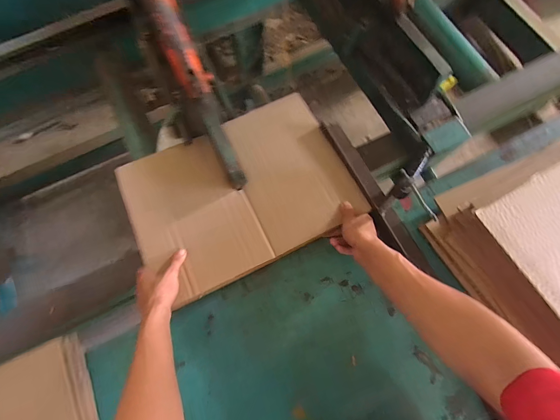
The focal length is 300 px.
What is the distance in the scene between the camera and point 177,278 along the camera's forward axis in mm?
511

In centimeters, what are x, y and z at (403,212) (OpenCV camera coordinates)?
(25.1, 0.4, 60.1)

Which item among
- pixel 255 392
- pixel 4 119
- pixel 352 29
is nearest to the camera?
pixel 255 392

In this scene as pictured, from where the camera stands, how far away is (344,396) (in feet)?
1.74

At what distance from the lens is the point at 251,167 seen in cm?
63.5

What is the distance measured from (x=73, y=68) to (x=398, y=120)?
1821mm

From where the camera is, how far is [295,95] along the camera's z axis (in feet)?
2.21

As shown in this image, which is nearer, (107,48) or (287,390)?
(287,390)

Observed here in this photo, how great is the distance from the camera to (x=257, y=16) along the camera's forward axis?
100.7cm

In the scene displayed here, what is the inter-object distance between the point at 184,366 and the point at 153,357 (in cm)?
17.4

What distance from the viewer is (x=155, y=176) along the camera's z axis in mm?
613

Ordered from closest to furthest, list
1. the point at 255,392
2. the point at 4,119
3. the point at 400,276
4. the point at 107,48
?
the point at 400,276 → the point at 255,392 → the point at 107,48 → the point at 4,119

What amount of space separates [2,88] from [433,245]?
2.01 m

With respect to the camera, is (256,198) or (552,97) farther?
(552,97)

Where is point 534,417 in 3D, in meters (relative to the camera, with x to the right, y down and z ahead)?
(0.219, 0.178, 0.253)

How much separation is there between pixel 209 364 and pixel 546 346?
0.55 metres

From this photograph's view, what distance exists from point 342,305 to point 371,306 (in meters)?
0.05

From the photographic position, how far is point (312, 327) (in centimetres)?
55.7

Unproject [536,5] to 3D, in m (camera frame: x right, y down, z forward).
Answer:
(1.603, -1.275, 1.846)

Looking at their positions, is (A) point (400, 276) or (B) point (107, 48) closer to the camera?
(A) point (400, 276)

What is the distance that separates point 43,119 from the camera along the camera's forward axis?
65.47 inches

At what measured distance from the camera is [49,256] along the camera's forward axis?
1369 millimetres

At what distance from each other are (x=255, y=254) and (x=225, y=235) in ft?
0.23
